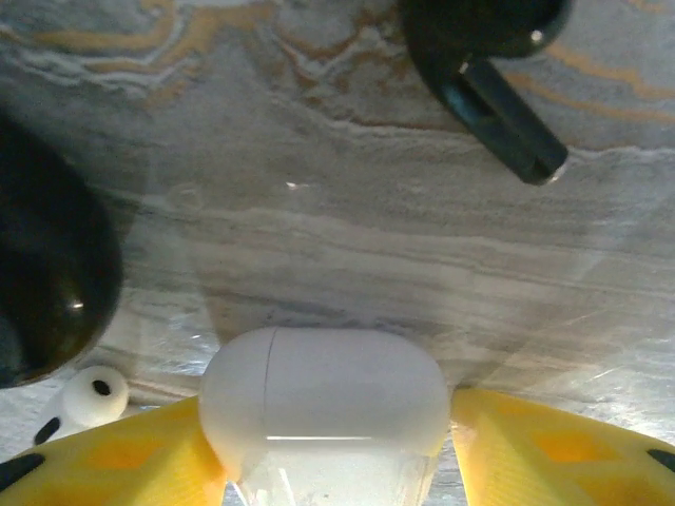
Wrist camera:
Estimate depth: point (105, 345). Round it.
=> 9 cm.
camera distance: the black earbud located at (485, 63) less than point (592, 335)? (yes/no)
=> Yes.
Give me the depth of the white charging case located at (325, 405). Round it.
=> 7 cm.
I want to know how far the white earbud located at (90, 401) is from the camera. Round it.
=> 9 cm.
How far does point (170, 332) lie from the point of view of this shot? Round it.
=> 8 cm.
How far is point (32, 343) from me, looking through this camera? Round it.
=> 6 cm.
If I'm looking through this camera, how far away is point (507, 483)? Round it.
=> 6 cm.
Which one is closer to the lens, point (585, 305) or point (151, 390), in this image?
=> Point (585, 305).
